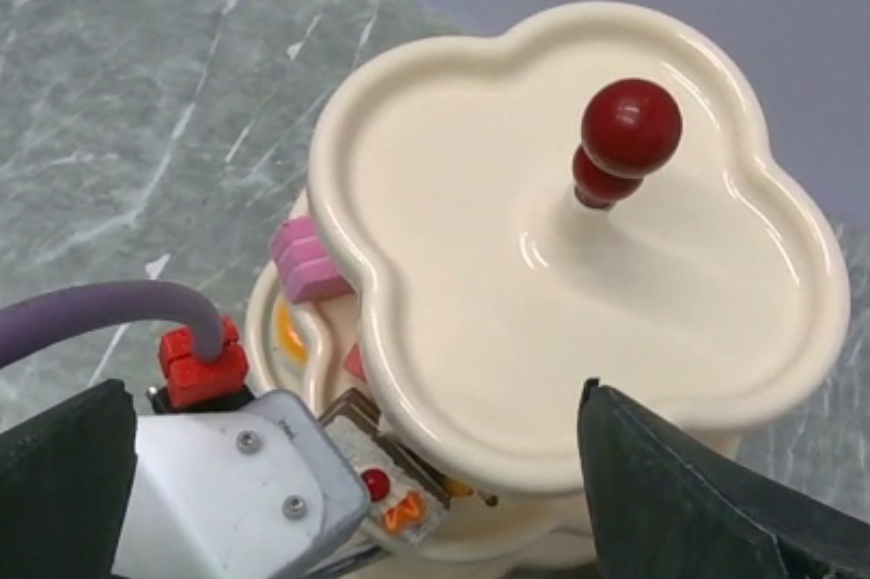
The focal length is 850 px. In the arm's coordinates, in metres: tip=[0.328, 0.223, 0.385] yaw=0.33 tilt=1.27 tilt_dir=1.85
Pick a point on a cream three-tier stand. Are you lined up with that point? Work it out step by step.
Cream three-tier stand: pixel (541, 257)
Where the gripper would land if it went straight down: (319, 472)
Offset right in the picture ≈ 0.084 m
Offset up in the picture ≈ 0.094 m
Picture right, in the arm's axes = (cos(yaw), sin(yaw)) = (cos(0.33), sin(0.33)) = (0.946, 0.324)
Picture up, in the arm's axes = (-sin(yaw), cos(yaw)) = (-0.324, 0.946)
Move = offset right × picture right + offset up × picture up = 0.084 × (0.946, 0.324) + 0.094 × (-0.324, 0.946) = (0.049, 0.116) m
Target = tip + move = (0.328, 0.223) + (0.049, 0.116) = (0.377, 0.339) m
Length of the move = √(0.049² + 0.116²) = 0.126 m
Lined up (within 0.02 m)? 0.126 ≥ 0.02, so no
